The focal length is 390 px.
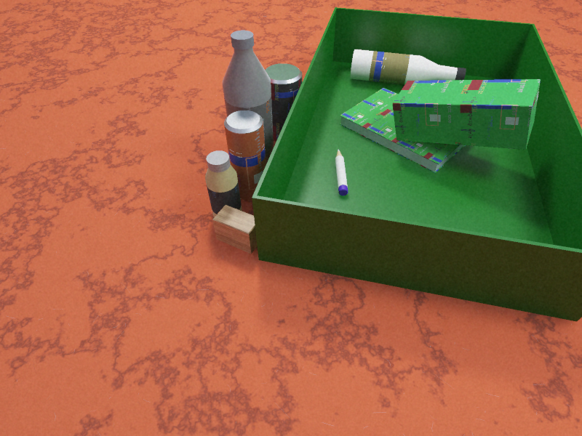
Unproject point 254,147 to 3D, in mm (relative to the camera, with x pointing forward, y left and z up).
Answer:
(537, 50, 96)

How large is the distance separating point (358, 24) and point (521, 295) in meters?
0.657

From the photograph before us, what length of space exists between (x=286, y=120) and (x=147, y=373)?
1.200 ft

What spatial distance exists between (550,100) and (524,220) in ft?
0.713

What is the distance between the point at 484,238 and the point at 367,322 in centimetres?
16.4

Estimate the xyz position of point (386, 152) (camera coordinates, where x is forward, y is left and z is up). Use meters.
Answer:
(0.688, -0.168, 0.115)

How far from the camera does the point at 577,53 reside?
95.3 cm

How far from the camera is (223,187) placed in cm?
52.9

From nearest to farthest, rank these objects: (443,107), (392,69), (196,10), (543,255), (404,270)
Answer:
1. (543,255)
2. (404,270)
3. (443,107)
4. (392,69)
5. (196,10)

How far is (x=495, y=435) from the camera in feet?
1.275

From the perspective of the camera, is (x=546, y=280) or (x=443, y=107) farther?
(x=443, y=107)

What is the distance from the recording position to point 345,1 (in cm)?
119.3

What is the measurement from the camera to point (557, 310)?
46.5 centimetres

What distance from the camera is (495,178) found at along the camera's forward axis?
642 millimetres

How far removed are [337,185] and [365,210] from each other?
2.63 inches

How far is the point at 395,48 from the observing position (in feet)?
2.851

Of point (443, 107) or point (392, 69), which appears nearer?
point (443, 107)

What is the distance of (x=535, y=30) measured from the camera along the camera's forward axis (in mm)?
757

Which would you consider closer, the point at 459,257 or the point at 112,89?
the point at 459,257

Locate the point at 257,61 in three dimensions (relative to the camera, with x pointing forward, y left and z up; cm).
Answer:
(54.0, 4.6, 21.6)

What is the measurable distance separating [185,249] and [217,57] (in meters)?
0.591

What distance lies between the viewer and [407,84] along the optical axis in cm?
66.2

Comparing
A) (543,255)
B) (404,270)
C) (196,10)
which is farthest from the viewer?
(196,10)
